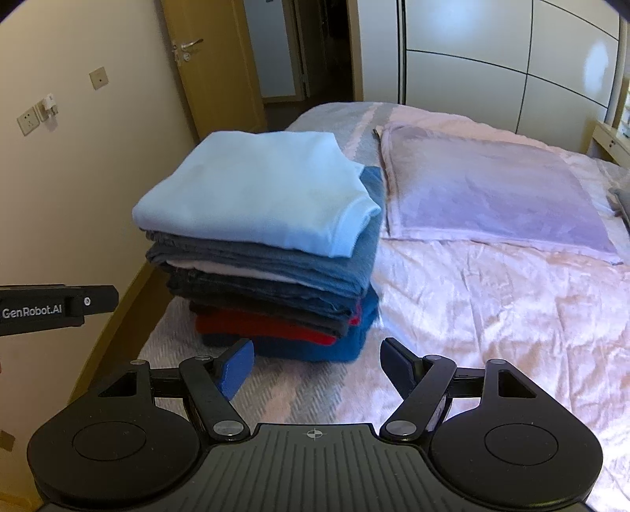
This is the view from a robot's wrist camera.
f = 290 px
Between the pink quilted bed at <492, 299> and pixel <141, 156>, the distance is one thousand four hundred sixty-one millimetres.
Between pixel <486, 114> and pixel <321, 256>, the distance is one thousand eight hundred six millimetres.
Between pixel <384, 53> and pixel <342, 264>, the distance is one thousand six hundred forty-seven millimetres.
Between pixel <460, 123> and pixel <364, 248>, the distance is nine hundred thirty-eight millimetres.
